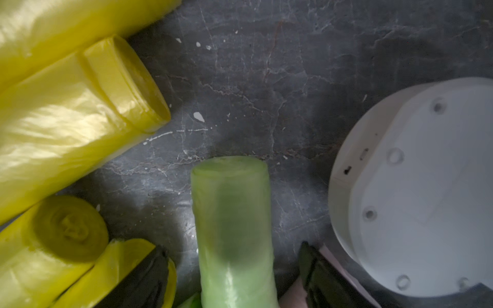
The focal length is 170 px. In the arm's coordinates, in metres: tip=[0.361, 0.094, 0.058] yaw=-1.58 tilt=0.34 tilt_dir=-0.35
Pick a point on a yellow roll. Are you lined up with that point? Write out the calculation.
Yellow roll: at (54, 242)
Spot straight below the gripper: (238, 250)
Offset right in the picture ≈ -0.103 m
Offset up in the picture ≈ 0.004 m
Picture right, in the arm's axes = (cos(yaw), sin(yaw)) = (cos(-1.58), sin(-1.58)) = (-0.009, -1.000)
Picture up, in the arm's axes = (-sin(yaw), cos(yaw)) = (1.000, -0.009)
Move = offset right × picture right + offset up × picture up = -0.103 × (-0.009, -1.000) + 0.004 × (1.000, -0.009) = (0.005, 0.103) m
New position = tip + move = (0.361, 0.094) + (0.005, 0.103) = (0.366, 0.197) m
Distance to move = √(0.005² + 0.103²) = 0.103 m
Lined up (within 0.02 m)? 0.103 ≥ 0.02, so no
